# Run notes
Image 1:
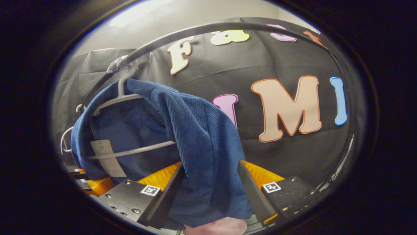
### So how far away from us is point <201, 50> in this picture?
The depth is 48.2cm.

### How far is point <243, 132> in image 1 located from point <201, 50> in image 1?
I'd say 55.8cm.

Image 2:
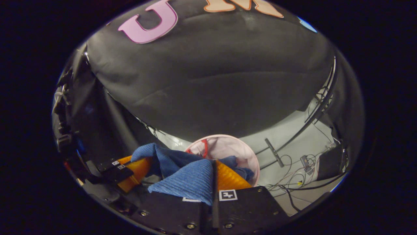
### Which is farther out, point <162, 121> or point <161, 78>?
Point <162, 121>.

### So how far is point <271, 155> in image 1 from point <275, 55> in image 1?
About 55.0cm.

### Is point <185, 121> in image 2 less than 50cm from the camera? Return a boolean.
False

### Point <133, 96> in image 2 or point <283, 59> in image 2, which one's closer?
Point <283, 59> in image 2, I think.

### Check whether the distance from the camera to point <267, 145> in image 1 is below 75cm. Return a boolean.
True

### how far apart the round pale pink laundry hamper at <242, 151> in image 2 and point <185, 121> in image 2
Looks like 41.2cm.

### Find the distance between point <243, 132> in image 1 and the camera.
About 46.2cm.

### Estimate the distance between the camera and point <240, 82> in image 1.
Close to 42.6cm.

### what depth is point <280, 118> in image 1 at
It's roughly 37.6cm from the lens.

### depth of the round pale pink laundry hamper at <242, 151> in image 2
Close to 45.1cm.

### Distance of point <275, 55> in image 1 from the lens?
33.0cm.

